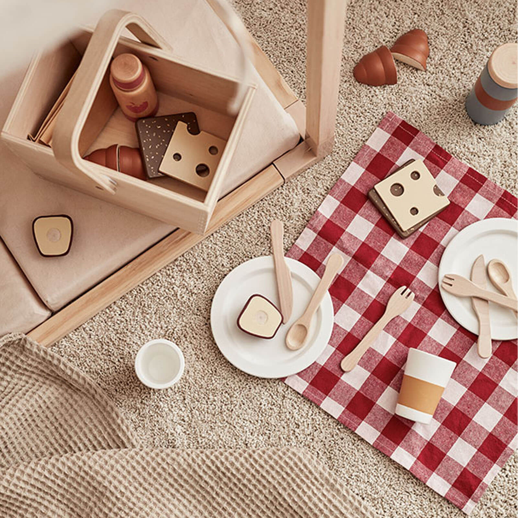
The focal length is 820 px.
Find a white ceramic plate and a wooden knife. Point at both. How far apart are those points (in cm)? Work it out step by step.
White ceramic plate: pixel (274, 347), depth ≈ 97.9 cm
Wooden knife: pixel (481, 309), depth ≈ 98.1 cm
Offset across the image ≈ 25.3 cm
Depth offset = 98.1 - 97.9 = 0.2 cm
Straight-line distance = √(offset across the image² + depth offset²) = √(25.3² + 0.2²) = 25.3 cm
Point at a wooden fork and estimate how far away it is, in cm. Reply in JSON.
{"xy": [373, 333], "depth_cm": 98.2}
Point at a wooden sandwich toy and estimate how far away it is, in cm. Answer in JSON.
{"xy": [409, 197], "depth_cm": 99.9}
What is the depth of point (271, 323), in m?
0.96
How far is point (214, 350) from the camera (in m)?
0.99
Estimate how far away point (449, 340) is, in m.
0.99
